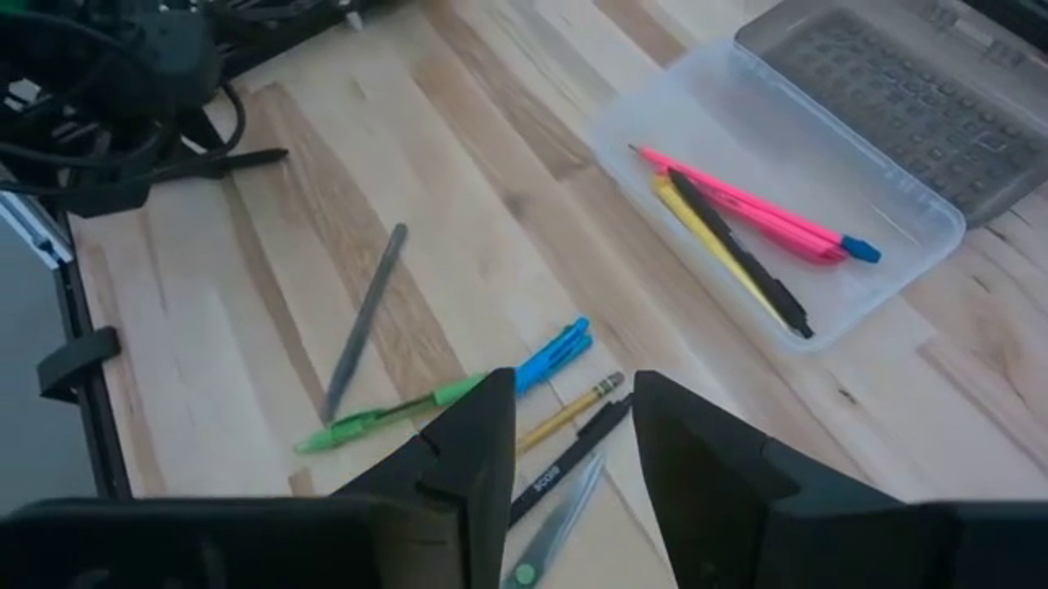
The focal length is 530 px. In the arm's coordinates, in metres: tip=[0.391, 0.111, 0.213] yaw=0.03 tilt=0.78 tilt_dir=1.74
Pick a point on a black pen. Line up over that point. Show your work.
Black pen: pixel (745, 256)
Spot straight below the gripper: (593, 480)
Gap right in the image ≈ 0.107 m
Gap up in the image ≈ 0.139 m
Image right, in the arm's axes = (cos(yaw), sin(yaw)) = (cos(0.03), sin(0.03)) = (1.000, 0.030)
Image up, in the arm's axes = (-sin(yaw), cos(yaw)) = (-0.030, 1.000)
Move = gap right * image right + gap up * image up = 0.107 * (1.000, 0.030) + 0.139 * (-0.030, 1.000) = (0.103, 0.142) m
New position = tip + move = (0.391, 0.111) + (0.103, 0.142) = (0.494, 0.253) m
Length of the move = sqrt(0.103^2 + 0.142^2) = 0.175 m
Lined up before moving (within 0.02 m)? 0.175 >= 0.02, so no
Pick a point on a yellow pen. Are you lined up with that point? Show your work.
Yellow pen: pixel (708, 238)
Spot straight below the gripper: (593, 480)
Gap right in the image ≈ 0.085 m
Gap up in the image ≈ 0.154 m
Image right, in the arm's axes = (cos(yaw), sin(yaw)) = (cos(0.03), sin(0.03)) = (1.000, 0.030)
Image up, in the arm's axes = (-sin(yaw), cos(yaw)) = (-0.030, 1.000)
Move = gap right * image right + gap up * image up = 0.085 * (1.000, 0.030) + 0.154 * (-0.030, 1.000) = (0.080, 0.157) m
New position = tip + move = (0.391, 0.111) + (0.080, 0.157) = (0.471, 0.268) m
Length of the move = sqrt(0.080^2 + 0.157^2) = 0.176 m
Lined up (within 0.02 m)? 0.176 >= 0.02, so no
